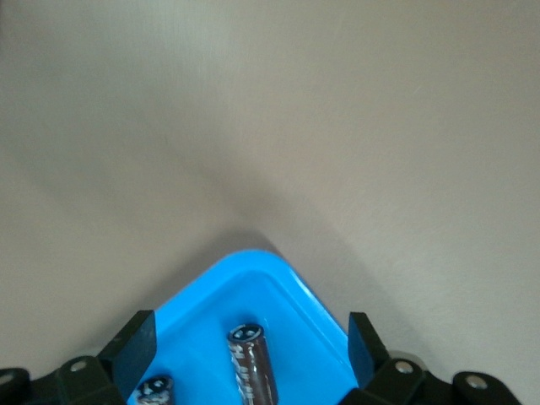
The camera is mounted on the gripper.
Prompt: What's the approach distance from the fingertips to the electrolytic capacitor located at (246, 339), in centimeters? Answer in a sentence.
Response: In the gripper's forward direction, the gap from the tips to the electrolytic capacitor located at (246, 339) measures 7.8 centimeters.

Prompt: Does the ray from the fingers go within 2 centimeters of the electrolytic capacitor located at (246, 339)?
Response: No

